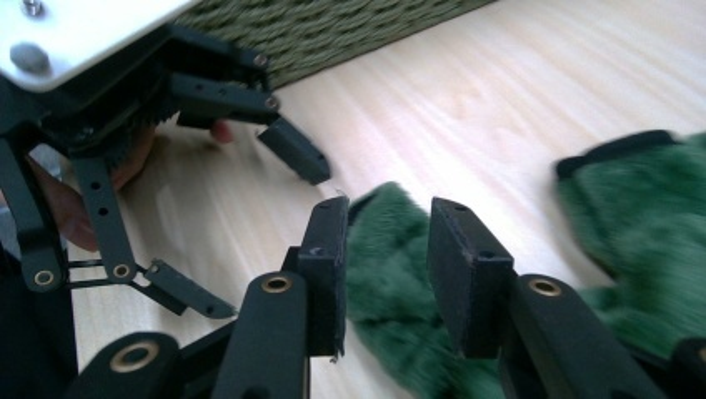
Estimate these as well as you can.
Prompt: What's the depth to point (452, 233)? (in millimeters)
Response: 84 millimeters

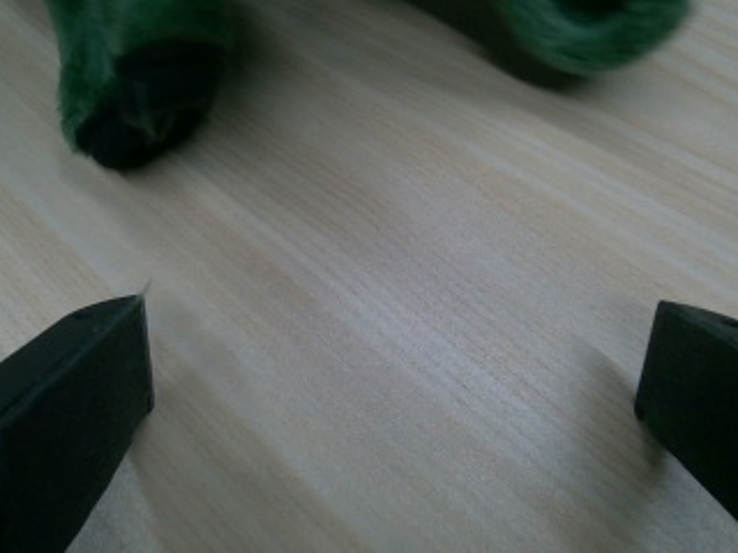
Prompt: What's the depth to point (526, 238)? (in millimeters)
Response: 116 millimeters

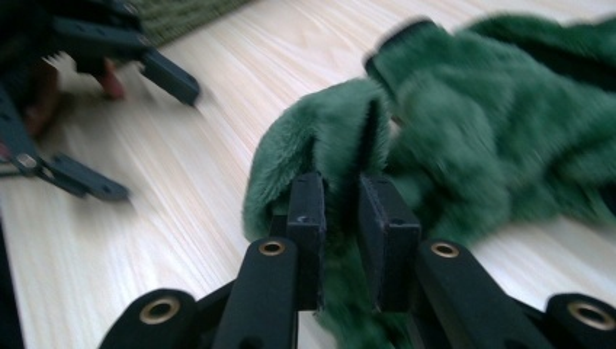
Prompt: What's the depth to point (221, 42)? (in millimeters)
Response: 271 millimeters

